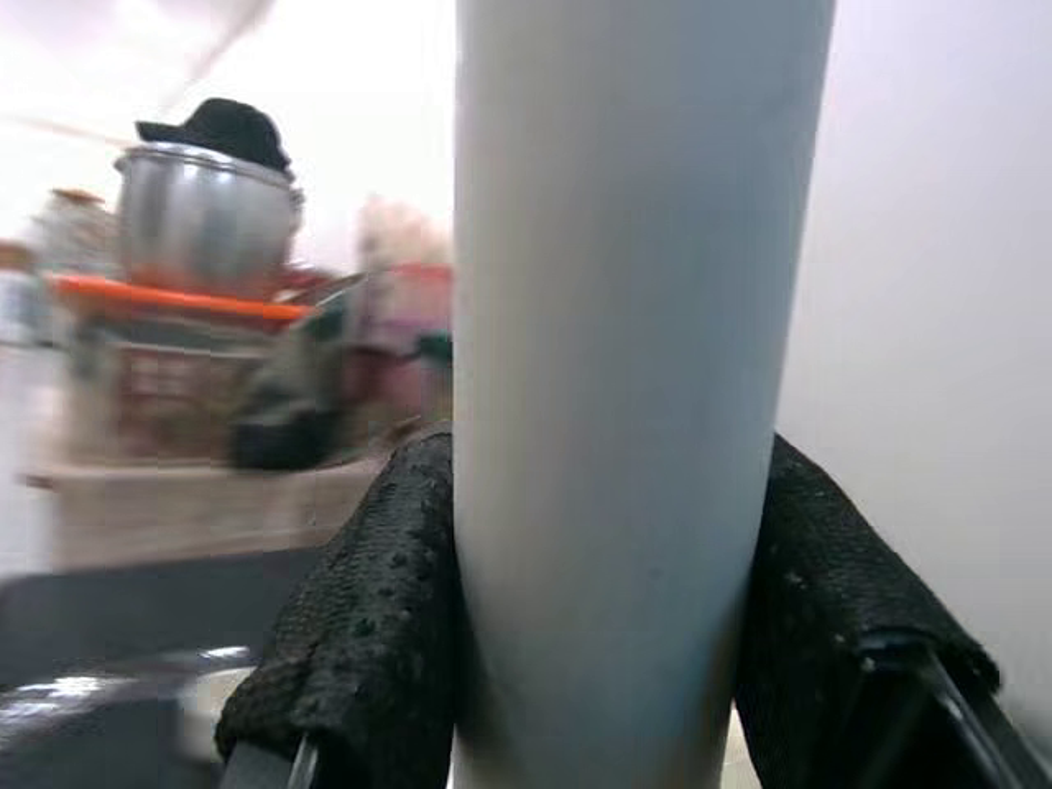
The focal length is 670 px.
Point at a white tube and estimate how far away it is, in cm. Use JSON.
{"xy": [636, 138], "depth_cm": 5.4}
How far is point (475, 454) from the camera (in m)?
0.065
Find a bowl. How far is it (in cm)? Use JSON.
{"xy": [206, 217], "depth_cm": 95.0}
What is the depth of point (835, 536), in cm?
6.3
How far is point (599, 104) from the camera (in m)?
0.054
